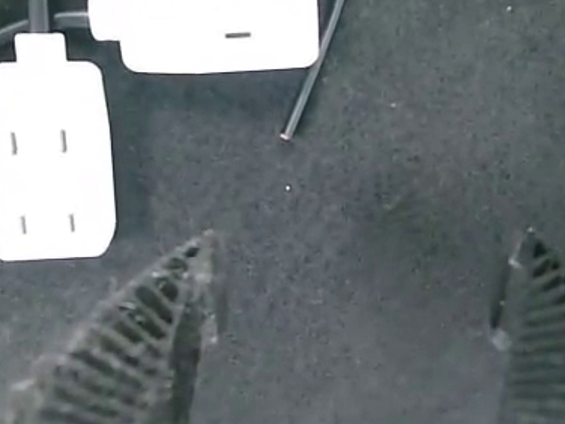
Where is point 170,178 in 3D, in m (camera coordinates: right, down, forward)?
(-0.032, -0.010, 0.193)

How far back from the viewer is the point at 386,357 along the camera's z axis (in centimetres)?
21.8

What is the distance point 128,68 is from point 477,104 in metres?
0.100

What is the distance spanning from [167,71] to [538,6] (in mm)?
108

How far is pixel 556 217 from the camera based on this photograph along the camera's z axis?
212 mm

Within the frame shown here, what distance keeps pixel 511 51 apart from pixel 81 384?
15.4cm

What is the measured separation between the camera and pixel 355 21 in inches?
7.37

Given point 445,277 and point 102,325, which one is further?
point 445,277

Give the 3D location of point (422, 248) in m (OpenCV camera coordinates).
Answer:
(0.043, 0.011, 0.209)

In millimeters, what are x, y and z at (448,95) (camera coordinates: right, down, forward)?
(48, -34, 197)

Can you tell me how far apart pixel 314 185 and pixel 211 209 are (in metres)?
0.031

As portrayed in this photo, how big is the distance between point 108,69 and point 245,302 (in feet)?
0.258

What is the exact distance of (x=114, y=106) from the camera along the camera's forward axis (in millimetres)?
185

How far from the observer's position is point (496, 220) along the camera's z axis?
210 millimetres

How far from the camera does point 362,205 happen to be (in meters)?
0.203

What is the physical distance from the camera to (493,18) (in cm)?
19.2

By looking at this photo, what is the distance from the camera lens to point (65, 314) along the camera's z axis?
201mm

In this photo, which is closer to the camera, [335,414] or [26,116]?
[26,116]

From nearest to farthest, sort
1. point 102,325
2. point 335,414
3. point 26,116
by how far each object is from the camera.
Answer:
point 102,325, point 26,116, point 335,414

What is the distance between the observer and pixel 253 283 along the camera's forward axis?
0.673 ft

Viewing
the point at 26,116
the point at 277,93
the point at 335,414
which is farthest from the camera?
the point at 335,414

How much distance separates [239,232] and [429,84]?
70mm

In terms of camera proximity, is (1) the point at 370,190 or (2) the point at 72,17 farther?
(1) the point at 370,190
